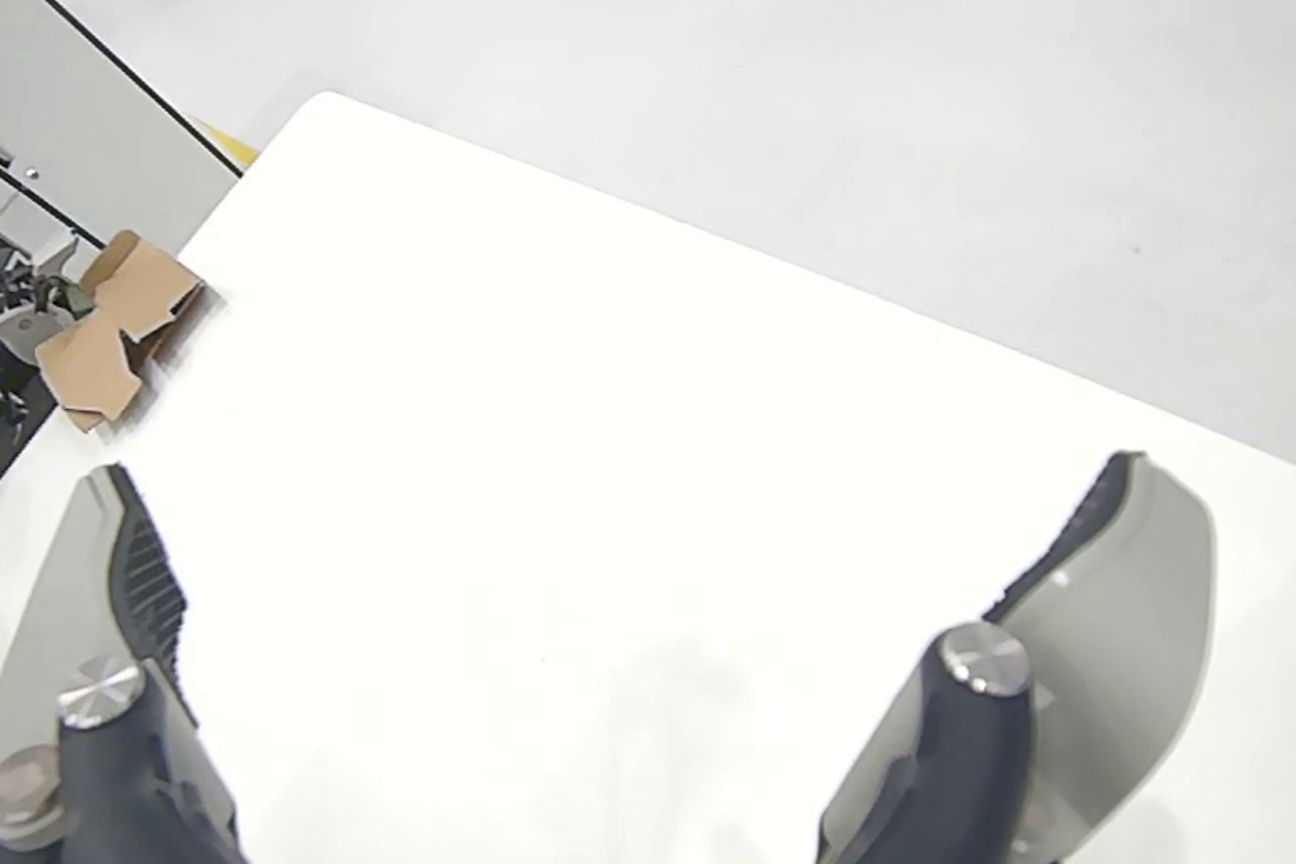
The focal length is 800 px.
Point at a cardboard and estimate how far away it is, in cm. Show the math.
Location: (139, 289)
Opposite edges: (65, 410), (162, 250)
Size in pixels = sqrt((162 - 65)**2 + (410 - 250)**2) = 187 px
Physical size ~ 15.2 cm
Depth = focal length * physical size / size in pixels = 800 * 15.2 / 187 = 65.0 cm
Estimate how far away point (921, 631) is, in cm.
27.0
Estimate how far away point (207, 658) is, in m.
0.456
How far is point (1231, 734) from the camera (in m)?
0.213
